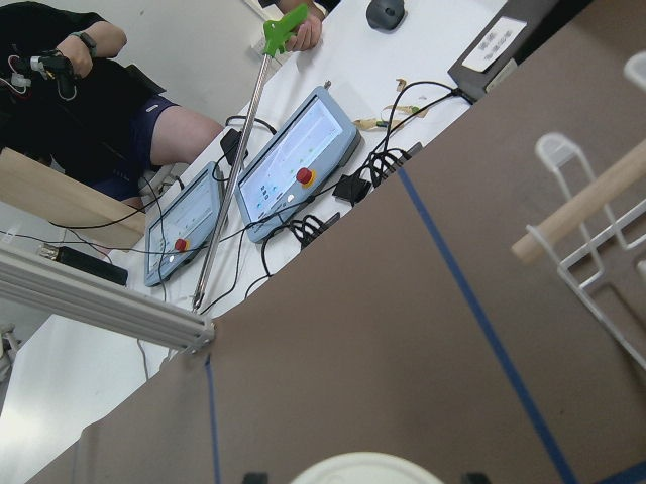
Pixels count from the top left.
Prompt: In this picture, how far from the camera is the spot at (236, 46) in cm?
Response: Approximately 227.3 cm.

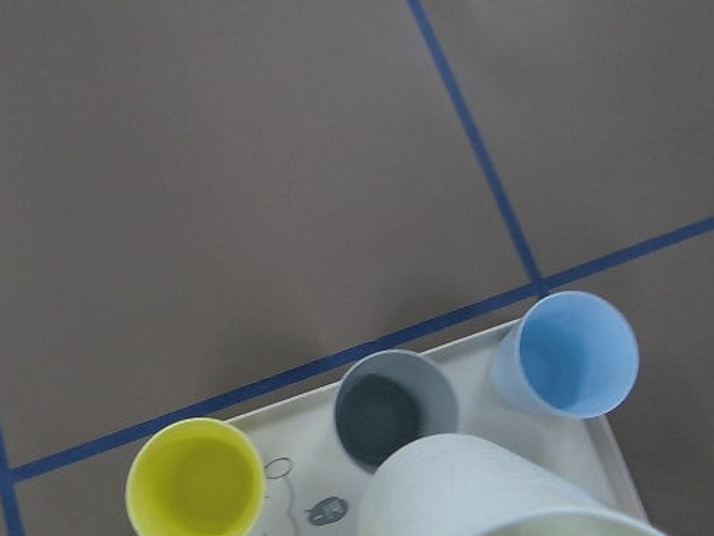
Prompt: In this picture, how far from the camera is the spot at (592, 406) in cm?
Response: Approximately 45.7 cm.

